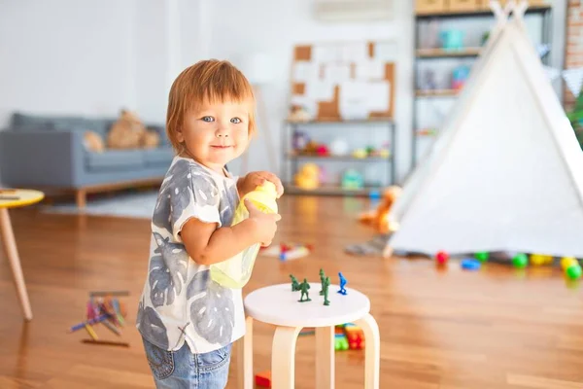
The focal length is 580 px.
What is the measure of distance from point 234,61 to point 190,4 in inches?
30.6

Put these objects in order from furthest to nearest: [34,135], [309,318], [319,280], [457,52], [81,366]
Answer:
[457,52]
[34,135]
[319,280]
[81,366]
[309,318]

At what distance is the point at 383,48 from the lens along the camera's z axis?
5.79m

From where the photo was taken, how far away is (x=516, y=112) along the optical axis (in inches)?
106

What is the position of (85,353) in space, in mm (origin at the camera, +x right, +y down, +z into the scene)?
(-576, 443, 1614)

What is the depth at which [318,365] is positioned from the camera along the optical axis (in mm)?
1200

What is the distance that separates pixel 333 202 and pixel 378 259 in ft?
7.10

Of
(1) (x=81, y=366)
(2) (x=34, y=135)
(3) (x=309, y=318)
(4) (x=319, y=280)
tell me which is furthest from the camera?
(2) (x=34, y=135)

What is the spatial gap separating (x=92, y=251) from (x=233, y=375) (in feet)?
5.62

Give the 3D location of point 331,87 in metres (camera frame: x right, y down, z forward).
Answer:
(0.41, -1.09, 5.85)

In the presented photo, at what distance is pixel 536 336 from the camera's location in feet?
5.66

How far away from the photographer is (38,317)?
6.26 ft

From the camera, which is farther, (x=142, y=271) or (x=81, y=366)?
(x=142, y=271)

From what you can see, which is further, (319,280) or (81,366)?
(319,280)

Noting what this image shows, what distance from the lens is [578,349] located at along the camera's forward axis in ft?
5.34

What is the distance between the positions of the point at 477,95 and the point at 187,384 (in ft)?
7.27

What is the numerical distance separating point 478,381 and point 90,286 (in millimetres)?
1522

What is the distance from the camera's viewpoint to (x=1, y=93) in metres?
4.60

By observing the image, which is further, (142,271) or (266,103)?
(266,103)

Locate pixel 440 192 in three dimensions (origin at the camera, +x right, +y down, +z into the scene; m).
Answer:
(0.71, -0.01, 2.75)

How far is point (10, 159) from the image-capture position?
4473mm

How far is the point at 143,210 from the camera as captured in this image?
4266mm

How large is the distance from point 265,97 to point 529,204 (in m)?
3.90
